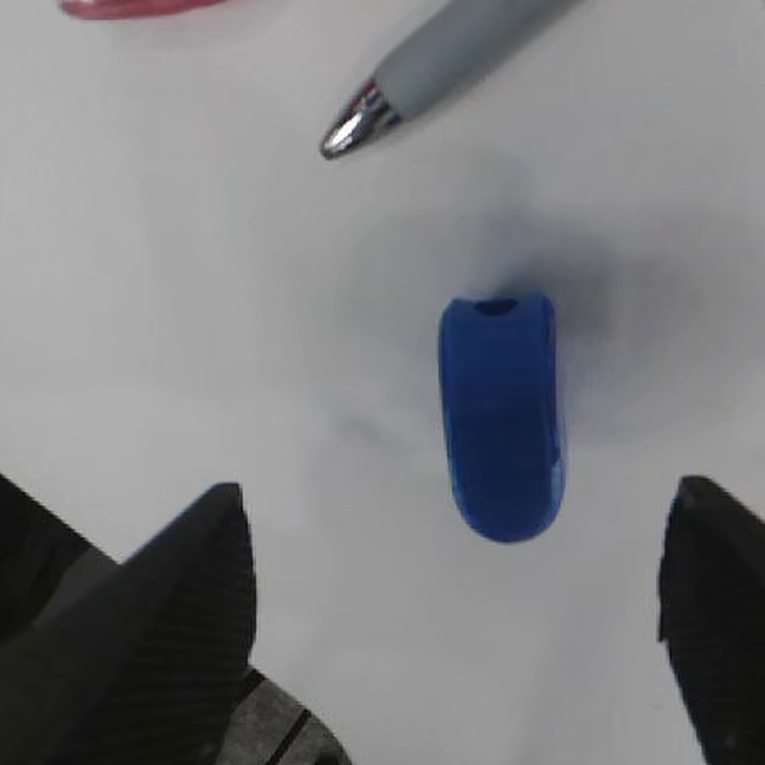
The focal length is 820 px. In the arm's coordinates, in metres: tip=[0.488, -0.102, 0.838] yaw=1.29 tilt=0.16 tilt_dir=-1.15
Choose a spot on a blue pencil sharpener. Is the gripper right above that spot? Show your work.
Blue pencil sharpener: at (499, 415)
Spot straight below the gripper: (462, 440)
Error right in the picture ≈ 0.006 m
Error up in the picture ≈ 0.004 m
Picture right, in the arm's axes = (cos(yaw), sin(yaw)) = (cos(1.29), sin(1.29)) = (0.277, 0.961)
Picture up, in the arm's axes = (-sin(yaw), cos(yaw)) = (-0.961, 0.277)
Move = error right * picture right + error up * picture up = 0.006 * (0.277, 0.961) + 0.004 * (-0.961, 0.277) = (-0.002, 0.007) m
Goal = tip + move = (0.488, -0.102) + (-0.002, 0.007) = (0.486, -0.095) m
Distance to move = sqrt((-0.002)^2 + 0.007^2) = 0.007 m
Lined up (within 0.02 m)? 0.007 < 0.02, so yes
